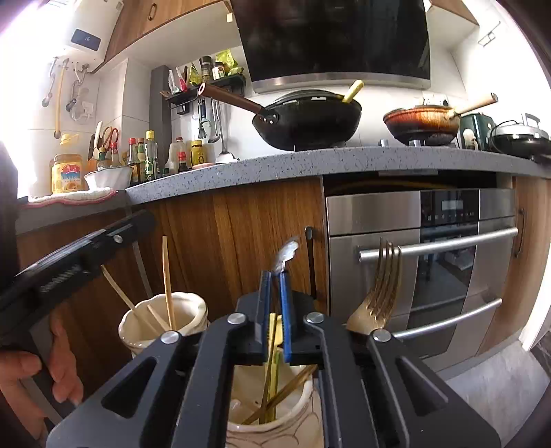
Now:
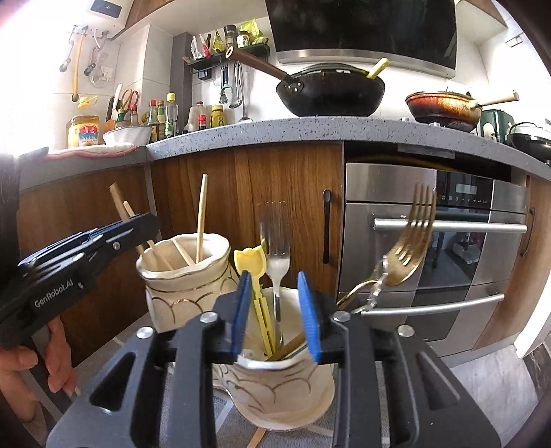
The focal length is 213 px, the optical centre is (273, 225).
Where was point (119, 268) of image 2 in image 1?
[108, 314]
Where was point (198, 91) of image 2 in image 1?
[177, 126]
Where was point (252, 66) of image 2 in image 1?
[226, 101]
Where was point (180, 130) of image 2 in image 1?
[161, 168]
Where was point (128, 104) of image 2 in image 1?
[109, 143]
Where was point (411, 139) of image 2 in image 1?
[391, 164]
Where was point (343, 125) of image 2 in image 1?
[320, 159]
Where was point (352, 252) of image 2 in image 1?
[340, 285]
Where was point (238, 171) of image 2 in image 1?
[218, 214]
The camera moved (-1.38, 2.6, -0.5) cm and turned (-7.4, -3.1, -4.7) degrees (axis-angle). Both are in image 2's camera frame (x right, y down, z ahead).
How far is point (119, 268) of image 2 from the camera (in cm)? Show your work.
Same point in image 1: (108, 314)
Lens distortion: too large to triangulate
Depth ≈ 39.4 cm
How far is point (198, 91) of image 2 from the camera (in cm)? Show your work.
Same point in image 1: (177, 126)
Lens distortion: too large to triangulate
Depth ≈ 91.6 cm
